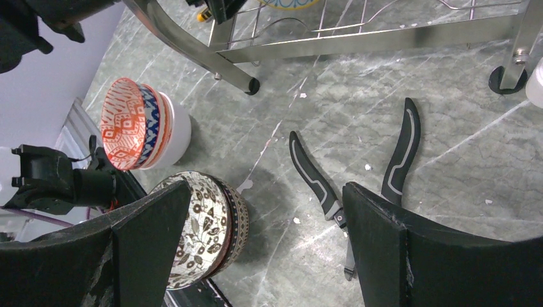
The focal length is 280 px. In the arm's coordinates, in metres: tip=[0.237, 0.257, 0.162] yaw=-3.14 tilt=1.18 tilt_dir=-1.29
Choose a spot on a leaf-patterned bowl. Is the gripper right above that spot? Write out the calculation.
Leaf-patterned bowl: pixel (202, 247)
Going straight down, the gripper lands at: (354, 200)
Offset right in the image ≈ -0.124 m
Offset up in the image ≈ -0.045 m
Image right, in the arm's axes = (cos(yaw), sin(yaw)) = (cos(-3.14), sin(-3.14)) = (-1.000, -0.002)
Image up, in the arm's axes = (-sin(yaw), cos(yaw)) = (0.002, -1.000)
Move = offset right × image right + offset up × image up = -0.124 × (-1.000, -0.002) + (-0.045) × (0.002, -1.000) = (0.124, 0.045) m
Goal = tip + move = (0.237, 0.257) + (0.124, 0.045) = (0.361, 0.302) m
Distance to move = √(0.124² + 0.045²) = 0.132 m
Lined up (within 0.02 m)? 0.132 ≥ 0.02, so no
